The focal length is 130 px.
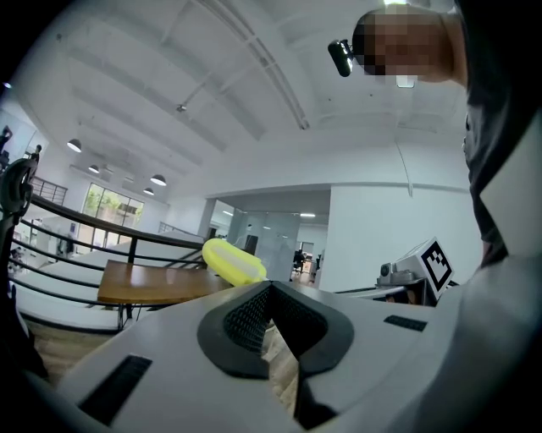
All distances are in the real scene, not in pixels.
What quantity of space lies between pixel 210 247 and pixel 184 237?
317.4cm

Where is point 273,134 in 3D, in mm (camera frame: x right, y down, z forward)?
(68, -1998, 2757)

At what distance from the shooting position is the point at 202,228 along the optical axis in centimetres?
404.0

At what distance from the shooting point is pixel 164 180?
354.5 centimetres

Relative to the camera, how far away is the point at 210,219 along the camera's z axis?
4271 millimetres

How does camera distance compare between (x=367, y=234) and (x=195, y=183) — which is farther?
(x=195, y=183)

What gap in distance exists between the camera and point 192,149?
3.857 meters

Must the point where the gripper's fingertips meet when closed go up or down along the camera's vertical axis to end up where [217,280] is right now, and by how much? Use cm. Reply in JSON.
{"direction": "down", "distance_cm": 60.3}

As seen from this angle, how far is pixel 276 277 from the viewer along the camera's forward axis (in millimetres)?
4048

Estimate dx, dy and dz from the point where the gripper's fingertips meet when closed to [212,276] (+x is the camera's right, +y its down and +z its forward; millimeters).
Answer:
(-635, 600, 1145)

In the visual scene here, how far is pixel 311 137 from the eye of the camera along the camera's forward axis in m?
2.161

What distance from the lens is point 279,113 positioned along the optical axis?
2290 millimetres

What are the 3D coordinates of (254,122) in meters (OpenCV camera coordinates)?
(-0.385, -2.339, 2.680)

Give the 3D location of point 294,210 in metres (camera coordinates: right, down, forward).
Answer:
(0.856, -0.264, 4.493)

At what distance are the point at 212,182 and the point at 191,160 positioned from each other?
1883 millimetres

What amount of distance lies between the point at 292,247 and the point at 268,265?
1.126 m

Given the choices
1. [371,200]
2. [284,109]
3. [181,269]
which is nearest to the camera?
[181,269]

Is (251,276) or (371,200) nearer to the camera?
(251,276)

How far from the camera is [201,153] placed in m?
4.063

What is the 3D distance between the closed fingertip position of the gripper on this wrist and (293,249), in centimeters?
413.5

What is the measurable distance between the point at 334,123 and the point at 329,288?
2807 mm

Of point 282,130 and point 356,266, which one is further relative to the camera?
point 282,130

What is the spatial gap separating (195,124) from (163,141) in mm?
1665

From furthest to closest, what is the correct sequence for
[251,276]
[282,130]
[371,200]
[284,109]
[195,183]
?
[195,183], [282,130], [284,109], [371,200], [251,276]

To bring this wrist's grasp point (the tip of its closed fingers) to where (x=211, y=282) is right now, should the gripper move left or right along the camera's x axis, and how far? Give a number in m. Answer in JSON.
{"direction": "left", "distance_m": 0.579}

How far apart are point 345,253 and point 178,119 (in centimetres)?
485.6

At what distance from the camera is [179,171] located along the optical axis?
518.1 cm
